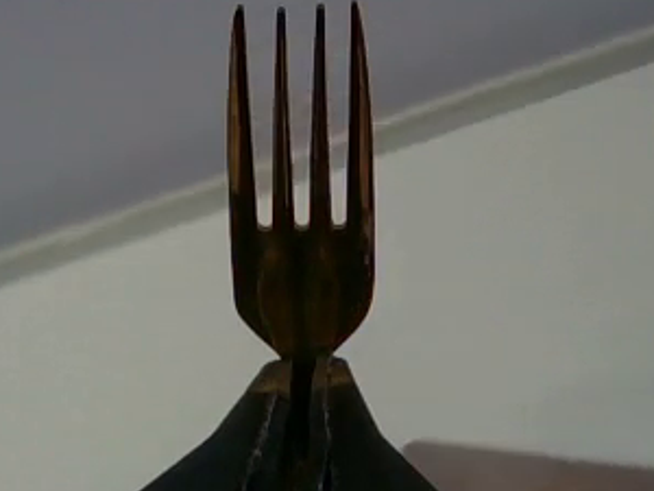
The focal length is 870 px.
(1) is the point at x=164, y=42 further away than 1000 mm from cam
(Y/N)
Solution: N
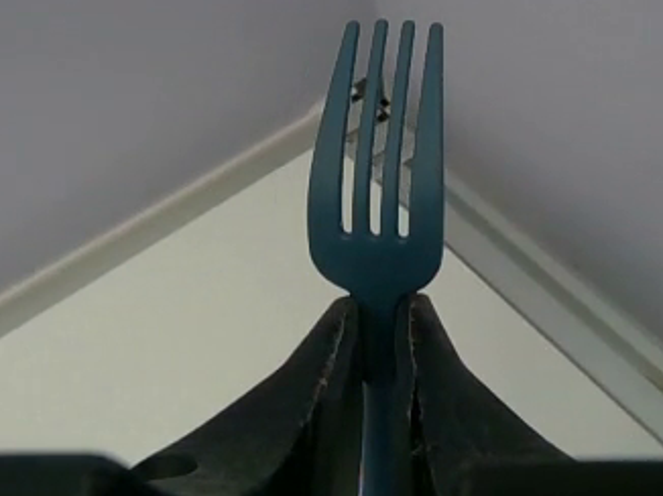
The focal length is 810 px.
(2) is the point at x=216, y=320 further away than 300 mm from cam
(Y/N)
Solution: Y
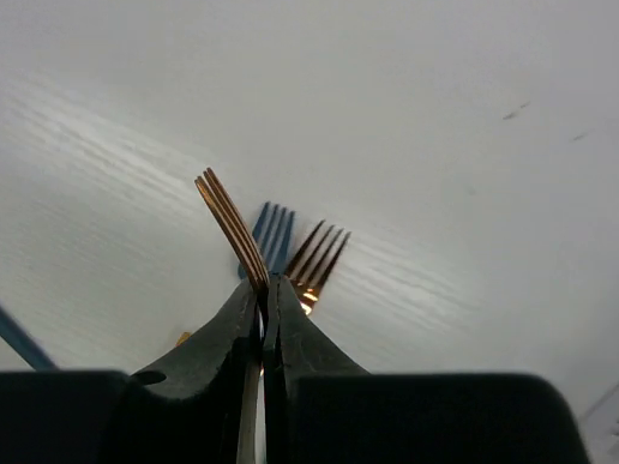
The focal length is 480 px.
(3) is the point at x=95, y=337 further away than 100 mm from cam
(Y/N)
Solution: Y
